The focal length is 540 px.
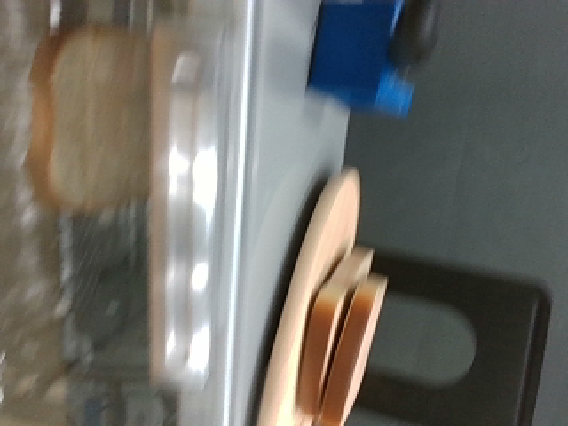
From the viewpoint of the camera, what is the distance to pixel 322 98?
12.01 inches

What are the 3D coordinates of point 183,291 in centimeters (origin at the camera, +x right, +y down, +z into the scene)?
(-3.6, 2.7, 18.1)

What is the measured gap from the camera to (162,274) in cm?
17.8

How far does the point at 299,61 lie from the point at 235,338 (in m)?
0.132

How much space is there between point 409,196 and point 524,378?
22.0 centimetres

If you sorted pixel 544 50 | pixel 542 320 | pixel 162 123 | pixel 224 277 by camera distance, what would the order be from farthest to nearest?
1. pixel 544 50
2. pixel 542 320
3. pixel 224 277
4. pixel 162 123

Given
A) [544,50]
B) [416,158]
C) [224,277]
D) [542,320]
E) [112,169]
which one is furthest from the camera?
[416,158]

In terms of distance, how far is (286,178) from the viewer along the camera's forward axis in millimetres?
271

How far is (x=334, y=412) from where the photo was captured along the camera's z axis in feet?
0.954

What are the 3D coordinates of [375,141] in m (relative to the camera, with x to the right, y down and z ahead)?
(0.081, -0.068, 0.532)

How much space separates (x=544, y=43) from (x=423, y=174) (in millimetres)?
151

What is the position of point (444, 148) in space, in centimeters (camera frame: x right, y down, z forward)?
(14.3, -5.9, 51.1)

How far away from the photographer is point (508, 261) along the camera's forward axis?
51.7 centimetres

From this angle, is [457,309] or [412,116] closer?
[457,309]

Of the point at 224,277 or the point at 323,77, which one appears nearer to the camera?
the point at 224,277

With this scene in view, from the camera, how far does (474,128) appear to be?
498mm

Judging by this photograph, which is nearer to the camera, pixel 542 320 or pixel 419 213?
pixel 542 320

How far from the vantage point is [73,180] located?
271mm

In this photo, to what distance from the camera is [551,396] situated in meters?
0.528

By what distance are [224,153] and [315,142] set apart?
0.333 ft

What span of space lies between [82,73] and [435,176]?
1.155 ft

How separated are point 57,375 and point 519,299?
294 mm

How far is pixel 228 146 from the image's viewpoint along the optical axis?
0.217m
